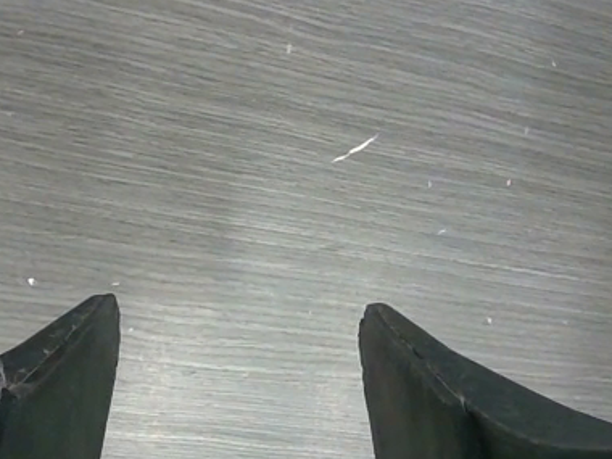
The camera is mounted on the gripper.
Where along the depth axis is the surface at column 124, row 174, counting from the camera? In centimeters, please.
The depth is 27cm.
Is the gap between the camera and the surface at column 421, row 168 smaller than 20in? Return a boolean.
true
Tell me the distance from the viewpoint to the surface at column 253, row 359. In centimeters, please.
It's roughly 30cm from the lens.
